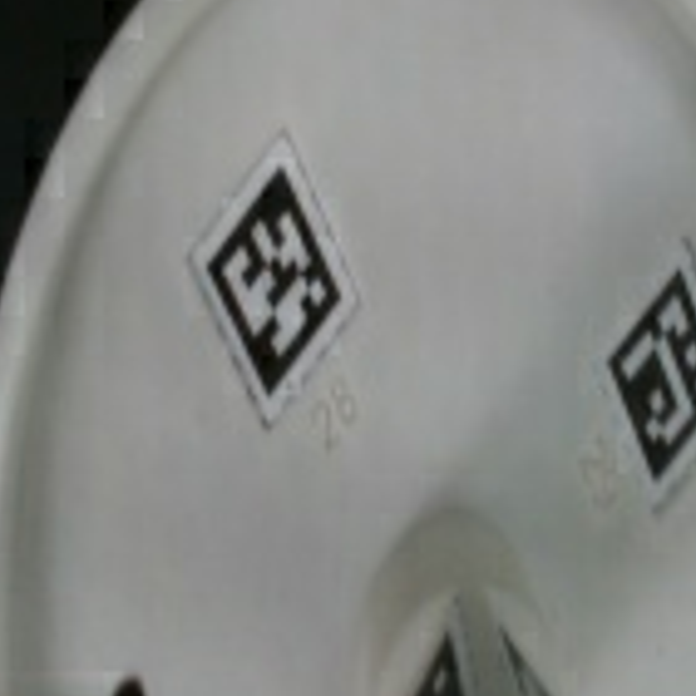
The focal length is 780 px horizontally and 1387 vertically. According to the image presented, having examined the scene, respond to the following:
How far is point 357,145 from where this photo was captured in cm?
16.5

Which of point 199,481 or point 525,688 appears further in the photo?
point 199,481

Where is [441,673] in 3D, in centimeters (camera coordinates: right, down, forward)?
(1.6, 3.2, 13.6)

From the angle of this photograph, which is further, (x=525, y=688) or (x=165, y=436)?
(x=165, y=436)

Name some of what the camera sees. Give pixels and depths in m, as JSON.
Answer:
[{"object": "disc", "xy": [461, 249], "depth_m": 0.168}]

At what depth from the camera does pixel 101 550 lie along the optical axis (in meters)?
0.171

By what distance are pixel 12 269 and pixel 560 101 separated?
11.1cm

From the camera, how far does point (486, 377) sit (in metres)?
0.171

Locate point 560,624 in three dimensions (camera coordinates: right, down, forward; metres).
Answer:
(0.049, 0.036, 0.176)

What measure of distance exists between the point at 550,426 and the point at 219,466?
0.073m

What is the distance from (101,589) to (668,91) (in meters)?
0.136

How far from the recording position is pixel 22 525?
0.165m

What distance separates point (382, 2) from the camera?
0.532 ft

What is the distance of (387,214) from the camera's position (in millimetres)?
167

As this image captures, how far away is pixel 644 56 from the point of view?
0.164 metres

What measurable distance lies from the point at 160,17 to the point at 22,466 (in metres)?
0.057

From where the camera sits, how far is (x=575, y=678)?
0.178m
